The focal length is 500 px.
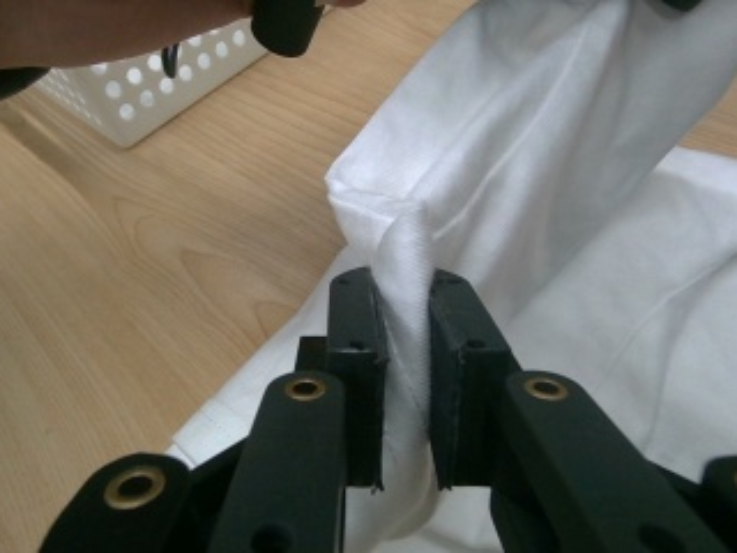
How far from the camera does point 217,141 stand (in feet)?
0.981

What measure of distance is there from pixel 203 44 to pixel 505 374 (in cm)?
30.9

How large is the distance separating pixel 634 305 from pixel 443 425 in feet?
0.469

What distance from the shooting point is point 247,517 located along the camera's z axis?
49mm

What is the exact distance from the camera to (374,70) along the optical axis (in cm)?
31.8

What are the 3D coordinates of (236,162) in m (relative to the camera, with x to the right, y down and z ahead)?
(-0.076, -0.065, 0.284)

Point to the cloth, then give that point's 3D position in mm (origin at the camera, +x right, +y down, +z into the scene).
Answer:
(510,173), at (33, -24, 120)

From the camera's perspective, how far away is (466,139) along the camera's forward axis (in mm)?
119

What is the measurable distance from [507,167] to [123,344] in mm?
183

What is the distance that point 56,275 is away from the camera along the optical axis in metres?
0.253

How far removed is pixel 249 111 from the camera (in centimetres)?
31.2

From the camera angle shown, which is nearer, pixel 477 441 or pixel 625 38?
pixel 477 441

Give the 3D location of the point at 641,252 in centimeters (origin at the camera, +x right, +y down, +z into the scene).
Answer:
(11.1, -1.0, 20.6)

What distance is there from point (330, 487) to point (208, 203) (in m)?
0.237

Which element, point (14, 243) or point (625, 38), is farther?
point (14, 243)

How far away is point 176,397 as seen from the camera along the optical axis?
20.0cm

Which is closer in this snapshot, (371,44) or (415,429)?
(415,429)

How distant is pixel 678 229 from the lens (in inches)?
8.17
